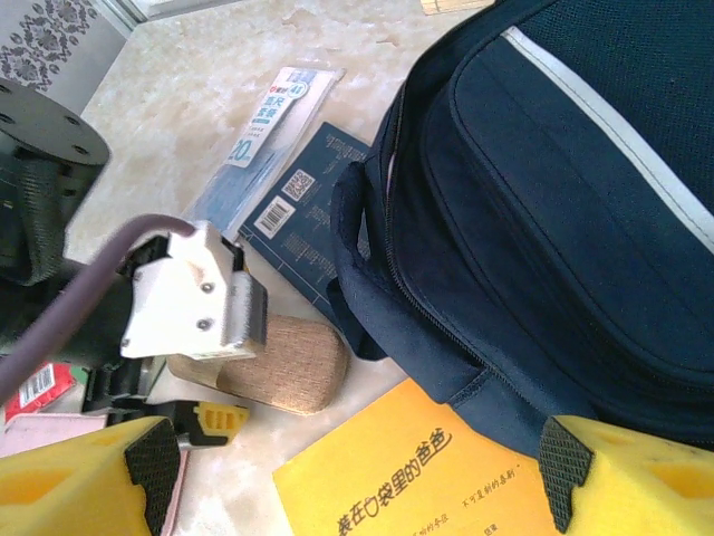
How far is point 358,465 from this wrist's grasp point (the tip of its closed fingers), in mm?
181

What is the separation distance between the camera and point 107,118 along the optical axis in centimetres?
62.0

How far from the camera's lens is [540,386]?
0.574 feet

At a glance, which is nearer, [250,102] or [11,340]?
[11,340]

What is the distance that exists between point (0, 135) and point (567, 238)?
0.761 ft

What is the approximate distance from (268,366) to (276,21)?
44.4 cm

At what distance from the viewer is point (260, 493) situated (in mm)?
291

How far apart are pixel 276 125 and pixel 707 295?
15.17 inches

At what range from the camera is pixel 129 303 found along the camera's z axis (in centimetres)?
23.5

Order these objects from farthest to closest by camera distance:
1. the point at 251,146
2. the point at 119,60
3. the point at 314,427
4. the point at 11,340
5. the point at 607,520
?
1. the point at 119,60
2. the point at 251,146
3. the point at 314,427
4. the point at 11,340
5. the point at 607,520

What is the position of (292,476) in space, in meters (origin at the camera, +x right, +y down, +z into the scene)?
(-0.040, 0.125, 0.270)

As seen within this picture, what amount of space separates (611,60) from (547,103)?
0.04 m

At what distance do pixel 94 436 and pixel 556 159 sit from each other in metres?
0.22

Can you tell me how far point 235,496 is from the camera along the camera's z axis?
29.8 centimetres

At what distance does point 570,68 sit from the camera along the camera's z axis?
9.37 inches

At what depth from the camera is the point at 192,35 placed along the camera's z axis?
0.62 meters

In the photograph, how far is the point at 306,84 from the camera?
449 millimetres

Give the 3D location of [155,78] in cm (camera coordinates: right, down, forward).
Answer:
(-28.1, -27.0, 60.6)

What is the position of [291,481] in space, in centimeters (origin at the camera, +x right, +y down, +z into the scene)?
(-4.0, 12.8, 26.8)

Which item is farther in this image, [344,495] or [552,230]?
[344,495]

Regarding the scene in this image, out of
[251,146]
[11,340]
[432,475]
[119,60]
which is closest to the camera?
[11,340]

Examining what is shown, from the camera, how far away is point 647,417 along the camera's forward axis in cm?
17.2

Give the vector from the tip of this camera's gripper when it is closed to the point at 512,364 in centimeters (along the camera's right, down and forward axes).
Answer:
(6.4, 0.3, 8.8)

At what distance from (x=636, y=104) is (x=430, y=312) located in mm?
147

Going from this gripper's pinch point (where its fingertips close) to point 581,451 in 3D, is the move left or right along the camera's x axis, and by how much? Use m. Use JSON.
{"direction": "right", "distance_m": 0.039}

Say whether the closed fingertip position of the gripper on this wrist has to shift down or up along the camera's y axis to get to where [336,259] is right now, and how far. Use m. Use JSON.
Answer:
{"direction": "up", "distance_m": 0.043}
